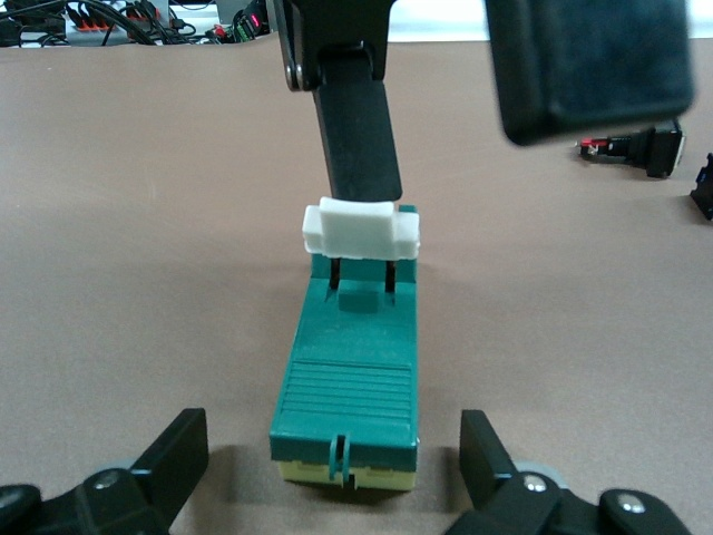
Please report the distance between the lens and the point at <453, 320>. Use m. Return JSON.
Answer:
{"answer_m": 0.20}
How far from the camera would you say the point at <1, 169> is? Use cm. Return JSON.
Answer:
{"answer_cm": 32}
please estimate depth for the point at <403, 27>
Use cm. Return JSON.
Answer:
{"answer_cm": 69}
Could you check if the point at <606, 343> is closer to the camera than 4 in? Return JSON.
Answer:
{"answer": false}
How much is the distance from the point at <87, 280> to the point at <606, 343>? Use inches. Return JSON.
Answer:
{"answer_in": 10}
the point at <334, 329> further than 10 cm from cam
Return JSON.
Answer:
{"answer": true}
